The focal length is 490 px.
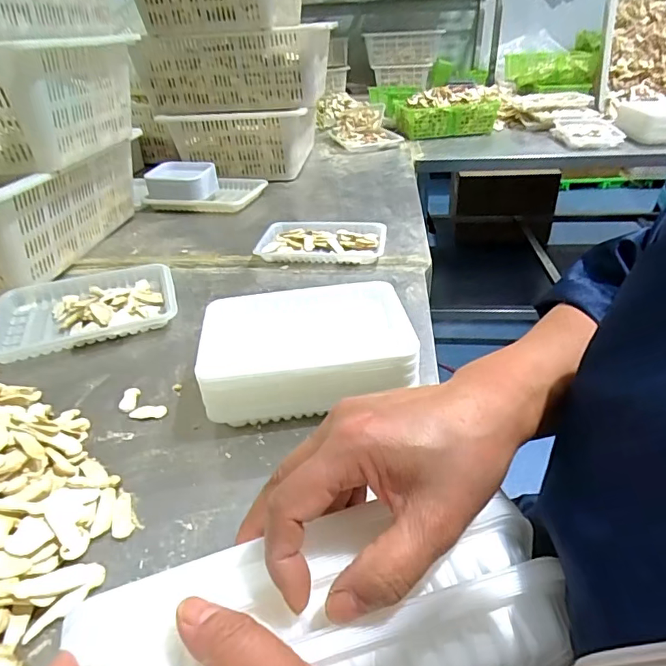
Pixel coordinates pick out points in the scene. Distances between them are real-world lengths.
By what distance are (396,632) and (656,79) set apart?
8.036 feet

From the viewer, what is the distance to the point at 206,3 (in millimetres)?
1217

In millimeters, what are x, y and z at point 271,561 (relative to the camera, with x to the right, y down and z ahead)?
(-27, 100, 215)

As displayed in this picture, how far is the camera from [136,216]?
1204 mm

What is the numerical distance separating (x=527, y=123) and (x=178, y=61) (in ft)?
4.039

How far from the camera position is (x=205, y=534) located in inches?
17.37

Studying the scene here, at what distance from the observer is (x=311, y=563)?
0.238m

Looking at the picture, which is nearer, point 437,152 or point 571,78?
point 437,152

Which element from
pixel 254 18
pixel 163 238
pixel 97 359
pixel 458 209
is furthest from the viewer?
pixel 458 209

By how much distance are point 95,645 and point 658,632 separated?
219 millimetres

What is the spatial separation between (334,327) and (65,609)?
13.78 inches

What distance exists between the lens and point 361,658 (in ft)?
0.681

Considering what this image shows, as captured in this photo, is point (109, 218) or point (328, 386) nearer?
point (328, 386)

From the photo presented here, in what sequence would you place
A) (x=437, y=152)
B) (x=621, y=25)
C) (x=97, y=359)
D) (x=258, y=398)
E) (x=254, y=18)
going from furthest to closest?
(x=621, y=25)
(x=437, y=152)
(x=254, y=18)
(x=97, y=359)
(x=258, y=398)

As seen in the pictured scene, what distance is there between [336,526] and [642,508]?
0.137 meters

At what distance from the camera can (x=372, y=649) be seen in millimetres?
209

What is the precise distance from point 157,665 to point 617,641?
0.584 feet

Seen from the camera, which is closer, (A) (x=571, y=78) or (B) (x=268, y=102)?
(B) (x=268, y=102)

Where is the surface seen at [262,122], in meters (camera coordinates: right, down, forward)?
(-0.193, -0.575, 1.341)

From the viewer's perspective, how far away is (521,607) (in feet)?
0.732

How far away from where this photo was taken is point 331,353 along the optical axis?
51.0 centimetres

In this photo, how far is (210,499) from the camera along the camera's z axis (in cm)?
47.1

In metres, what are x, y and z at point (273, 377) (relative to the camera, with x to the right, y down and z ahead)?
(-0.061, 0.046, 0.500)
